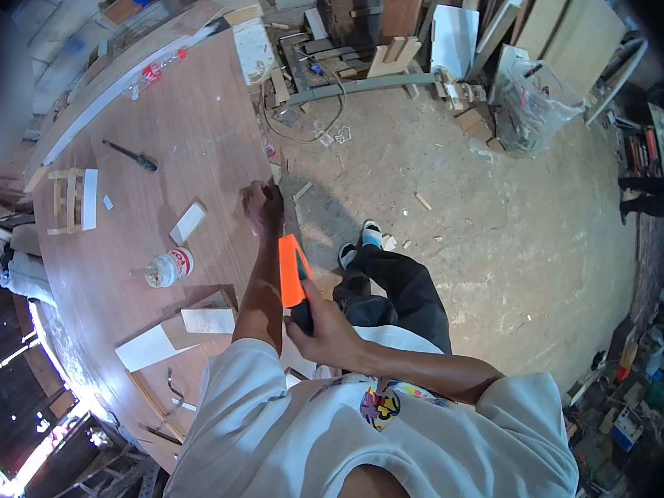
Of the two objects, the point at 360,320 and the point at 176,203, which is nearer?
the point at 360,320

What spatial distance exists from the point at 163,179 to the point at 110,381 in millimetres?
938

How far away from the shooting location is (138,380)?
667 millimetres

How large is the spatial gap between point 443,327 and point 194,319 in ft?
2.110

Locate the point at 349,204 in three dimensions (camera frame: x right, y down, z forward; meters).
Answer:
(0.092, -0.233, 1.337)

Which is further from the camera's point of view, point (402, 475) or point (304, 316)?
point (304, 316)

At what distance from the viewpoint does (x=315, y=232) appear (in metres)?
1.348

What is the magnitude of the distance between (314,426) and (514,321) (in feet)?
6.310

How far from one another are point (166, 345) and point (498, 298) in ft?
6.045

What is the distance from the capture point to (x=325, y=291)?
1.385 m

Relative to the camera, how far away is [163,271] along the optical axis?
47.6cm

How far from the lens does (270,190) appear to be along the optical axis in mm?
554

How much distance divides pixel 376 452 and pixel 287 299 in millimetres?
196

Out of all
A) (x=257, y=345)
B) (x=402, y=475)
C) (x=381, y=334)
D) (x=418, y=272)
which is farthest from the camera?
(x=418, y=272)

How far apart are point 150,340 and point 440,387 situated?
789 millimetres

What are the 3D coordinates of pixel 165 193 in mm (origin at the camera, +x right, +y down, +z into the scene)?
(-447, -154, 572)

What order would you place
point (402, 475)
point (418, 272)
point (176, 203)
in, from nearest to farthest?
point (402, 475)
point (176, 203)
point (418, 272)

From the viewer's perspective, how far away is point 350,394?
0.943 feet

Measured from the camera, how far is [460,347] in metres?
1.526

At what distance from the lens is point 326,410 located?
245mm

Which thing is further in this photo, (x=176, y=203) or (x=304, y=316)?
(x=176, y=203)

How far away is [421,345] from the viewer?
512 millimetres

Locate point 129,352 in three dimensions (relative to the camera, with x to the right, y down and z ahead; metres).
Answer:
(-0.714, 0.363, 0.637)
